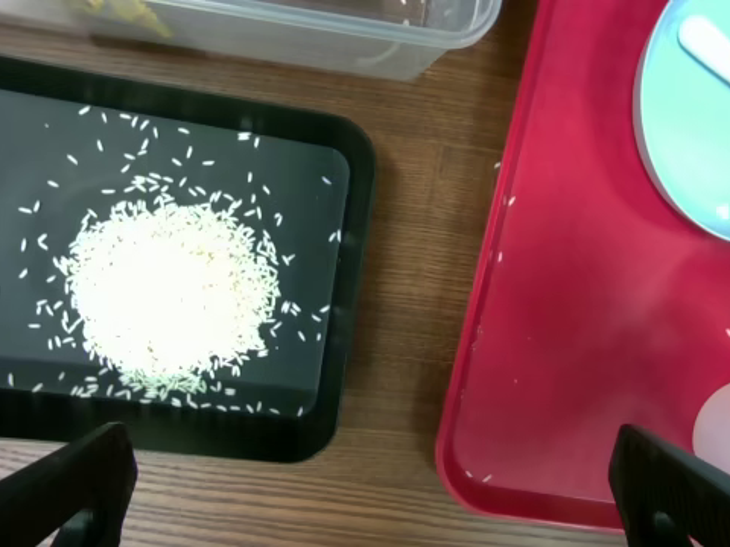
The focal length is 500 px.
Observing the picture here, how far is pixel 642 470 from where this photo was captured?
0.084 metres

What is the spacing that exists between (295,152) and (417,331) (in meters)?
0.131

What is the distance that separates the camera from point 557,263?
0.314 metres

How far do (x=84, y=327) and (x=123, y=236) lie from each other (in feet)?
0.188

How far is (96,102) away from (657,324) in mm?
371

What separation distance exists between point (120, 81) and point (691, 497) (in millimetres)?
285

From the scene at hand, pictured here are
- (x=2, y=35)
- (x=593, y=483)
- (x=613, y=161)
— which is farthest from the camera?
(x=593, y=483)

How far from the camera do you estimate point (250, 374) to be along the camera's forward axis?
0.298 meters

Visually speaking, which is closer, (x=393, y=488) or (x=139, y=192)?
(x=139, y=192)

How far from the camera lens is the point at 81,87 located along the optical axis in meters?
0.261

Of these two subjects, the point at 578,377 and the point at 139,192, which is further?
the point at 578,377

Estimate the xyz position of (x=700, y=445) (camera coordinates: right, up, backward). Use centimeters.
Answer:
(23.3, -12.0, -33.4)

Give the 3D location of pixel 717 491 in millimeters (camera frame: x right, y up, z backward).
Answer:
(49, -30, -66)

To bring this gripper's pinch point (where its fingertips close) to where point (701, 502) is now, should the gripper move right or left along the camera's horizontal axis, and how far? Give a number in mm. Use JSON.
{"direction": "right", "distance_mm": 47}

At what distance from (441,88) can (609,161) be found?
0.118 meters

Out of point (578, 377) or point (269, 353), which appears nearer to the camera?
point (269, 353)

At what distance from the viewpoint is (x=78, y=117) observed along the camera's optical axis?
0.890 feet

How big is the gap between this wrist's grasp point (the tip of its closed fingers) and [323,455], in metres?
0.233

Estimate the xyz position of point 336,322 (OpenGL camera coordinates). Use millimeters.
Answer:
(-17, -30, -298)

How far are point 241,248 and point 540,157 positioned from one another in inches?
7.54

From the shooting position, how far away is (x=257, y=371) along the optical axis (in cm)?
29.8

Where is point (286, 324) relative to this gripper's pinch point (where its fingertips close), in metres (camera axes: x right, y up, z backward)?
(-0.048, 0.004, -0.202)

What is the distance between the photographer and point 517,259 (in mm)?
311

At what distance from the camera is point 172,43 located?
10.61 inches

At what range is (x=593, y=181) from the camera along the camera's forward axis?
312 mm

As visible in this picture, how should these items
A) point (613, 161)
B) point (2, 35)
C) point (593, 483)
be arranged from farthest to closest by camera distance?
1. point (593, 483)
2. point (613, 161)
3. point (2, 35)

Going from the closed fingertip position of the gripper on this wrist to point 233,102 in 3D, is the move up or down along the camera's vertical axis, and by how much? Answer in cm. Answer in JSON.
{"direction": "up", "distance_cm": 12.5}
